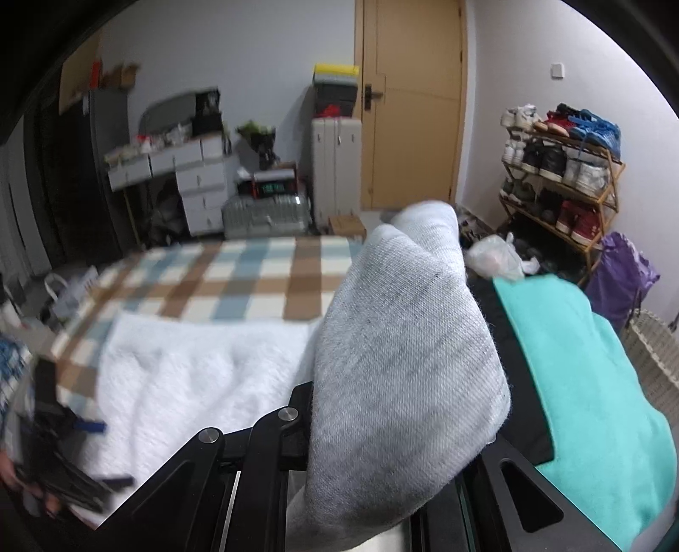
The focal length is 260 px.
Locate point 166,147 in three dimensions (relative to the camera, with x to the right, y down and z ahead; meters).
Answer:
(-1.078, -0.855, 1.076)

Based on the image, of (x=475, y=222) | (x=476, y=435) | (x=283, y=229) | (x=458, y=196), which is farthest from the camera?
(x=458, y=196)

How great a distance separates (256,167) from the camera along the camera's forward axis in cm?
154.5

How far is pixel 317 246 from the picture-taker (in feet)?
1.91

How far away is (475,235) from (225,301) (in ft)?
4.70

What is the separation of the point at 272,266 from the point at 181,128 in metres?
1.45

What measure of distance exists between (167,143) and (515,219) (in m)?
2.07

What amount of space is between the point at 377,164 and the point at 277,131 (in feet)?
2.55

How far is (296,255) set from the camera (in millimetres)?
545

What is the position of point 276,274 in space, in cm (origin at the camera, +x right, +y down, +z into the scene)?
(-13.9, -3.5, 48.3)

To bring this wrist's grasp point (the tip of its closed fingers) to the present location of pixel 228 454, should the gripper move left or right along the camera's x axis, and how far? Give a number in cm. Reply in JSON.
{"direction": "left", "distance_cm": 3.8}

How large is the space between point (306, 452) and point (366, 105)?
198.6cm

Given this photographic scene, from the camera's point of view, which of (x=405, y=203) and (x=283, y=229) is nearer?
(x=283, y=229)

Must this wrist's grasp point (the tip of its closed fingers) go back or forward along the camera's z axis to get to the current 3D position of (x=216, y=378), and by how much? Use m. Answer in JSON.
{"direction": "forward", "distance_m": 0.119}

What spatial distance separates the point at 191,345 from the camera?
281 millimetres

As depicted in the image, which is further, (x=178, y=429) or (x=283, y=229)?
(x=283, y=229)

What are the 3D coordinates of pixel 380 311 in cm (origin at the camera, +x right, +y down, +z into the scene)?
(0.9, 0.5, 7.7)

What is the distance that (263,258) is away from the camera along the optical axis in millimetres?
534

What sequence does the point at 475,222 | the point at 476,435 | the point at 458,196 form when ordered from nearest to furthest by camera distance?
the point at 476,435
the point at 475,222
the point at 458,196

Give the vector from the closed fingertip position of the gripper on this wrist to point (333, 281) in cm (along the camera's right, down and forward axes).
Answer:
(-3.0, -5.7, 33.5)

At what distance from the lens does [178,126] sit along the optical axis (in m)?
1.12

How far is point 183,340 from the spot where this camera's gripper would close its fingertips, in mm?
270

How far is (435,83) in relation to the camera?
1403 millimetres

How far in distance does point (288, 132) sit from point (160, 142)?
0.90 metres

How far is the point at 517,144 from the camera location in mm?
873

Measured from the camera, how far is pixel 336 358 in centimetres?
7.8

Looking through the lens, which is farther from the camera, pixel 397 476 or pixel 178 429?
pixel 178 429
